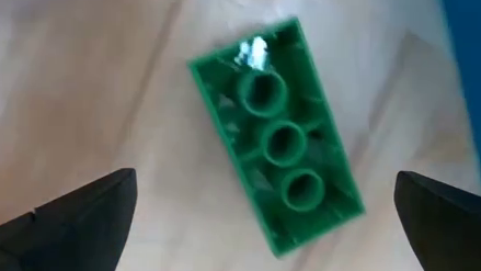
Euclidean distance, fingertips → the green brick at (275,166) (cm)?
Close to 0.6 centimeters.
